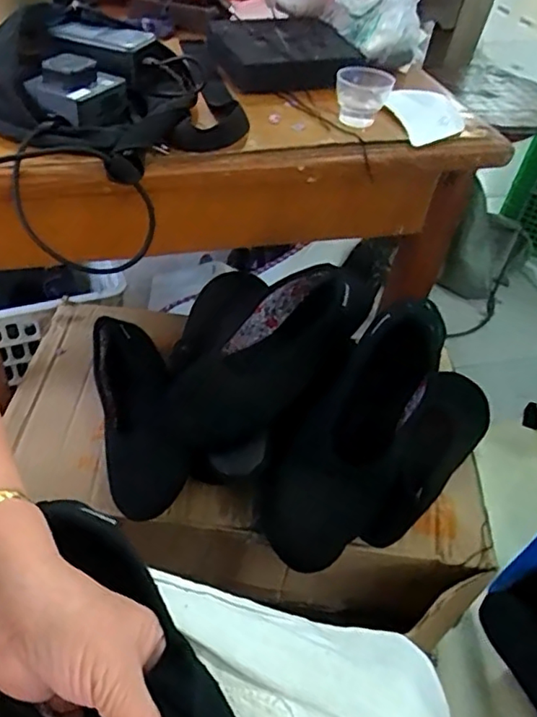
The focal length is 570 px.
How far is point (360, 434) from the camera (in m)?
0.52
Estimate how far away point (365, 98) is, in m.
0.56
